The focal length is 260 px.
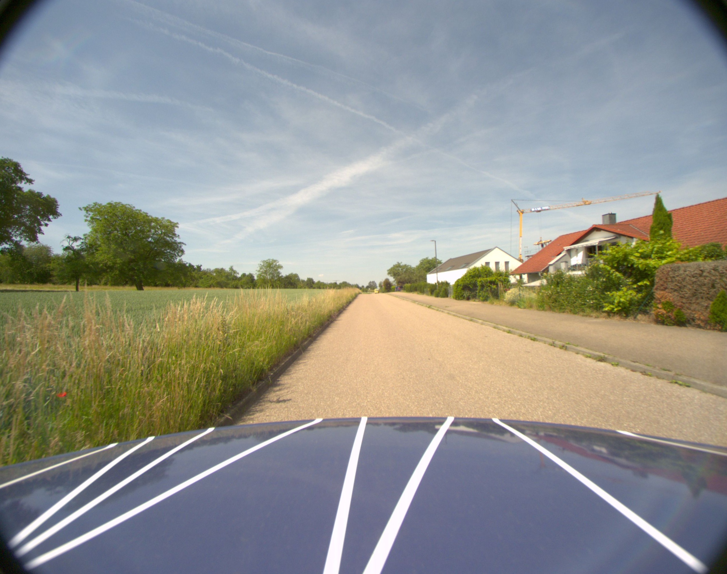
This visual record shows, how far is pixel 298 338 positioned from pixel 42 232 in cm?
6256

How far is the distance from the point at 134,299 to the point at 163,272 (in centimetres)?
3865

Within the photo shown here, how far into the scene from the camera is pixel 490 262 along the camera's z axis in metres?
36.1

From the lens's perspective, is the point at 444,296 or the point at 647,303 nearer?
the point at 647,303

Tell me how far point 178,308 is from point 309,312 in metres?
6.32

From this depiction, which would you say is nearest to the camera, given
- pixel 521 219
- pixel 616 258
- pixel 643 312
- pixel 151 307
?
pixel 643 312

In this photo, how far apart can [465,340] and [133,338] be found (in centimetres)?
782

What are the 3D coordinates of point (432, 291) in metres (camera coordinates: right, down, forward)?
(7.86, 0.21, 29.85)

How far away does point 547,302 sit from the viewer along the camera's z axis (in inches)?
433

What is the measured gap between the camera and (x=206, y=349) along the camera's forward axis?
10.5ft

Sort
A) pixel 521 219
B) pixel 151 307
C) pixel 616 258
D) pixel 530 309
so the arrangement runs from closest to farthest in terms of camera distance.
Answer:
1. pixel 616 258
2. pixel 151 307
3. pixel 530 309
4. pixel 521 219

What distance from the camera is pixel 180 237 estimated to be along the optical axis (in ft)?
157

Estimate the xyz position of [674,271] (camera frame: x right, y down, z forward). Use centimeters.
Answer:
(821, -49, 678)

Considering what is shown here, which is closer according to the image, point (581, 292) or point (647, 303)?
point (647, 303)

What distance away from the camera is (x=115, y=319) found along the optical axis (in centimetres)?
741

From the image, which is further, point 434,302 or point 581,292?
point 434,302

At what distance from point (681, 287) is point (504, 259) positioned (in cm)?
3251

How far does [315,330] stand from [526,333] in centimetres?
655

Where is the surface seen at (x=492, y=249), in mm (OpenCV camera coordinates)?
(18054, -5670, 36228)

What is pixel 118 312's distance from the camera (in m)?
8.82

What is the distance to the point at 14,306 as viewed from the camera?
892 centimetres

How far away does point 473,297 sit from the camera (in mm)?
19637

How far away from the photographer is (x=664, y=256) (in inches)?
294
